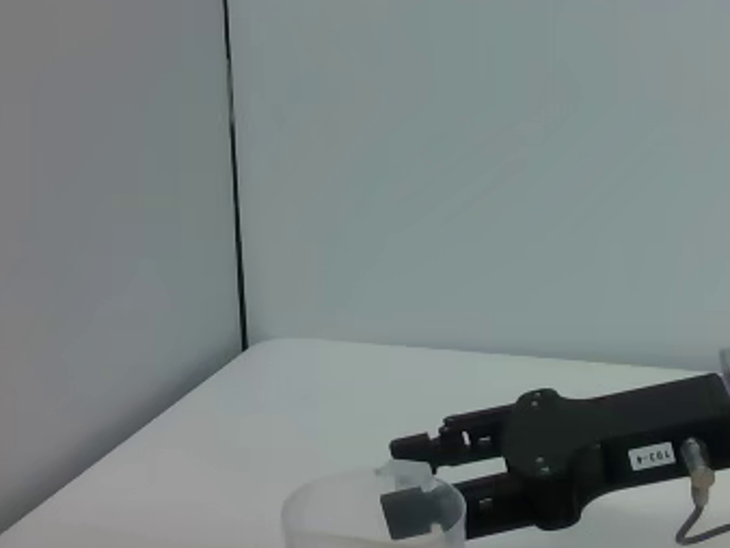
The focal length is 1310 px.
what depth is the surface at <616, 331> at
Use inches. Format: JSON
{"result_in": 34.5}
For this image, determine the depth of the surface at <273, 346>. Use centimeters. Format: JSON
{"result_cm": 93.7}
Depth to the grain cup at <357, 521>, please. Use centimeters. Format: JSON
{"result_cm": 52.8}
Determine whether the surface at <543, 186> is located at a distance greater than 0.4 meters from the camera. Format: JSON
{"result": true}
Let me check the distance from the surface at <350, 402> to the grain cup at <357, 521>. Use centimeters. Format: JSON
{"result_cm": 30.4}
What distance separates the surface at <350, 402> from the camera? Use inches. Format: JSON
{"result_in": 32.7}
